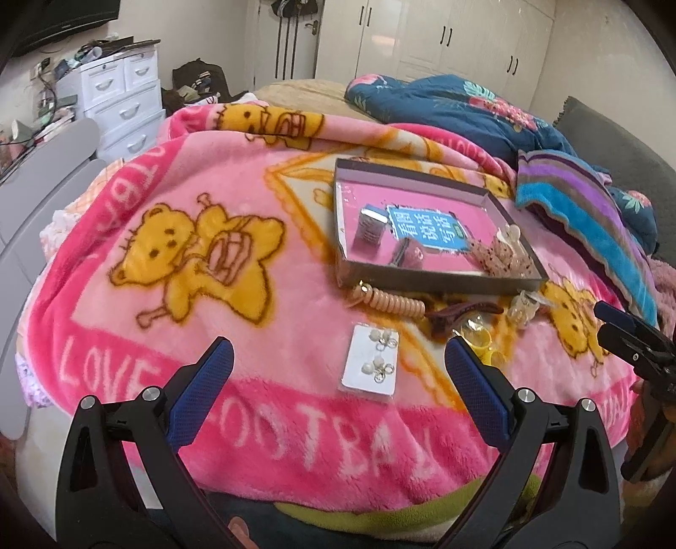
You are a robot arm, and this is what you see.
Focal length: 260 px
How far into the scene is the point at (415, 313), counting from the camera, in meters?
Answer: I'd estimate 0.247 meters.
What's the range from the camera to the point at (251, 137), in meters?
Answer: Maybe 0.420 meters.
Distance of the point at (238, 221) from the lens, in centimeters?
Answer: Maybe 31.0 centimeters.
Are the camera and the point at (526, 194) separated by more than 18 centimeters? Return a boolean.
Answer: True
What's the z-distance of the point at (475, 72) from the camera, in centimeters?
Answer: 183.2 centimeters or so.
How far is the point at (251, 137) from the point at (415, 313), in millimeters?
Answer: The distance is about 411 millimeters.
